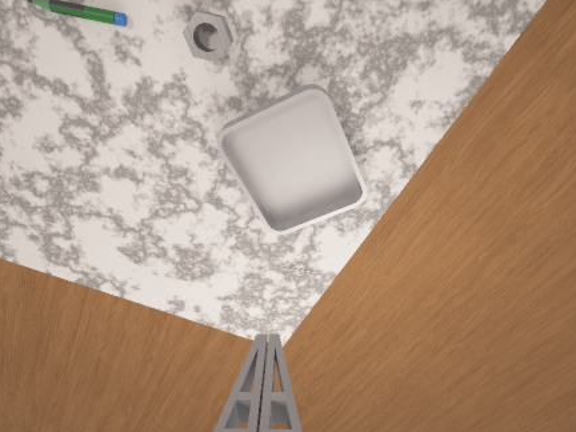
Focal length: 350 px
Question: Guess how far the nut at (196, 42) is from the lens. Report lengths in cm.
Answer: 32.4 cm.

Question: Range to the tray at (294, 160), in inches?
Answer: 15.7 in.

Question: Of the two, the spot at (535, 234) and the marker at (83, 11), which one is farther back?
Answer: The spot at (535, 234).

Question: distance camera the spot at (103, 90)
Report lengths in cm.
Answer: 36.2 cm.

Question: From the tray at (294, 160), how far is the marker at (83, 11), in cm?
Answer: 24.4 cm.

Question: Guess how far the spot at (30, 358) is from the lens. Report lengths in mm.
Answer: 2140 mm.

